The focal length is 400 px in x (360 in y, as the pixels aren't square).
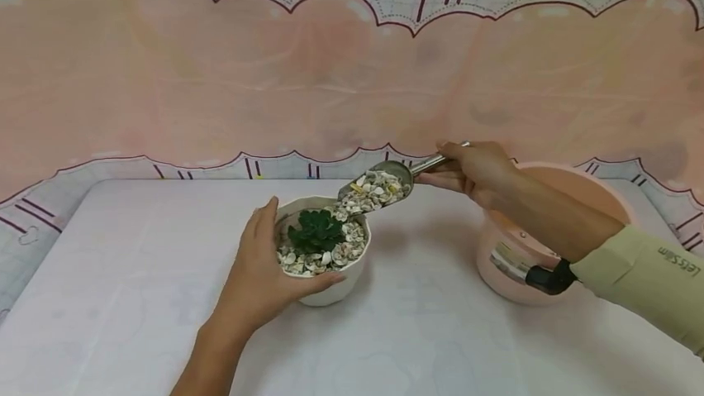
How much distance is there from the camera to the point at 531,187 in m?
0.387

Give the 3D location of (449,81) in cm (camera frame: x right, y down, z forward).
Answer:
(14.1, -18.6, 55.3)

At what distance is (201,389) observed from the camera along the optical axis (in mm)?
381

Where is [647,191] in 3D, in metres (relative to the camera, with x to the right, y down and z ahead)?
(0.564, -0.013, 0.701)

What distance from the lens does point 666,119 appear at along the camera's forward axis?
59.9cm

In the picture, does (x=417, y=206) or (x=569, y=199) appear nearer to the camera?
(x=569, y=199)

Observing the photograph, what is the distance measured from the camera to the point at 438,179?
19.48 inches

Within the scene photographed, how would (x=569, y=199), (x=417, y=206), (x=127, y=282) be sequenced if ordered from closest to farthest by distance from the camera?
(x=569, y=199) < (x=127, y=282) < (x=417, y=206)

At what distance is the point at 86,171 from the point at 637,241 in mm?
767

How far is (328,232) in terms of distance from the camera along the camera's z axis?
0.492 metres

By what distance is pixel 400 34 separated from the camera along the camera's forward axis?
1.603 feet

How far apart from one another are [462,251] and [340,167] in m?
0.267

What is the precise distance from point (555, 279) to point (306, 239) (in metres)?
0.281

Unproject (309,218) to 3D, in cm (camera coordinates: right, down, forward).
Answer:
(-5.0, 2.7, 48.6)

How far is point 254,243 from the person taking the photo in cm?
44.7

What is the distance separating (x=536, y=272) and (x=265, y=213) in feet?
1.048

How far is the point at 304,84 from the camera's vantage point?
56.0cm

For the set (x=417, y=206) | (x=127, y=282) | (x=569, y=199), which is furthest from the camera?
(x=417, y=206)

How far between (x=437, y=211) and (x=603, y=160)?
1.124 feet

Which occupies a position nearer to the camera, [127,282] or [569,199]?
[569,199]

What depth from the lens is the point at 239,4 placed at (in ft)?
1.520

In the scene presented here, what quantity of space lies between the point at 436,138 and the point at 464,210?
0.147 meters
